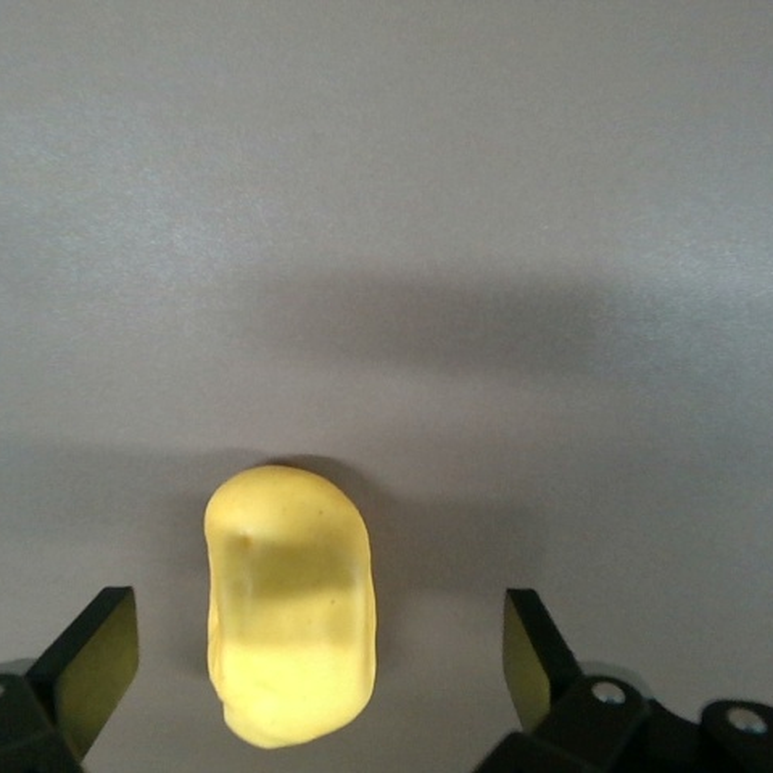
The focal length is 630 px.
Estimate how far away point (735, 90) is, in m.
0.19
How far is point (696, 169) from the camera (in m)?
0.20
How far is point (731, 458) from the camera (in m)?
0.21
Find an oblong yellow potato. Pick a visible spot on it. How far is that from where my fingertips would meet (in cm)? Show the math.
Where the fingertips would meet: at (321, 629), depth ~ 16.4 cm
Oblong yellow potato: at (293, 615), depth ~ 17.0 cm
Ahead = object depth - fingertip depth = 17.0 - 16.4 = 0.6 cm
Right of the fingertips ~ -0.8 cm
Down from the fingertips ~ -0.1 cm
Straight-line distance = sqrt(ahead**2 + right**2 + down**2) = sqrt(0.6**2 + (-0.8)**2 + (-0.1)**2) = 1.0 cm
